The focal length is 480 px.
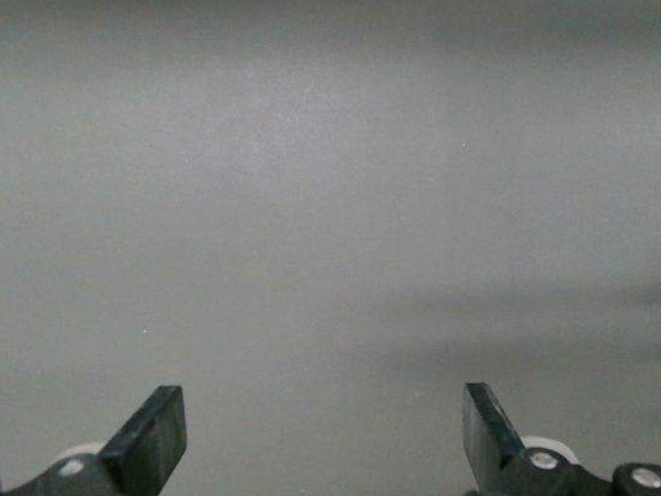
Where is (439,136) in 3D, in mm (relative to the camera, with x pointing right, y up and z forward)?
(121, 124, 521)

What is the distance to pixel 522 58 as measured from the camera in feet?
1.652

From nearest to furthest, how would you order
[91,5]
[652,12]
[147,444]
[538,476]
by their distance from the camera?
[538,476]
[147,444]
[652,12]
[91,5]

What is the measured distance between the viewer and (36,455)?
0.609 m

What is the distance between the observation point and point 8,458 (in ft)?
2.009

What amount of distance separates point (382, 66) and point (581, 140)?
0.234 m

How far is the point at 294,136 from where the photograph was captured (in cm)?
53.4

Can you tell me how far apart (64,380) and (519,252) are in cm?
55.9

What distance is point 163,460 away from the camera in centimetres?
14.0

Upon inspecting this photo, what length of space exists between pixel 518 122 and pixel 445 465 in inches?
16.02

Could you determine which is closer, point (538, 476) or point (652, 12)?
point (538, 476)

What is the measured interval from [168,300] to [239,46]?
0.988 feet

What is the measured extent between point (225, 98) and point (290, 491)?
18.54 inches

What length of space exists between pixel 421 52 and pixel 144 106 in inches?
12.40

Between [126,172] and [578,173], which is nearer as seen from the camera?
[578,173]

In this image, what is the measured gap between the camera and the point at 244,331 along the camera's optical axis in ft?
1.863

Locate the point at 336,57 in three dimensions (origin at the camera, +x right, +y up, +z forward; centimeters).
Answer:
(0.6, 21.0, 52.0)

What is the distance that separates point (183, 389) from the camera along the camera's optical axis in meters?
0.583

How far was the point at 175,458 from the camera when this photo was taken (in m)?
0.146

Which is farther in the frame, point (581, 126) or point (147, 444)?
point (581, 126)

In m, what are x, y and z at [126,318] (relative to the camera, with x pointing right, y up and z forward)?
(-0.240, -0.083, 0.578)

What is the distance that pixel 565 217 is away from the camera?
520mm

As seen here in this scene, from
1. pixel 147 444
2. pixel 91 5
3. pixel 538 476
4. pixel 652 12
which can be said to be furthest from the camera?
pixel 91 5
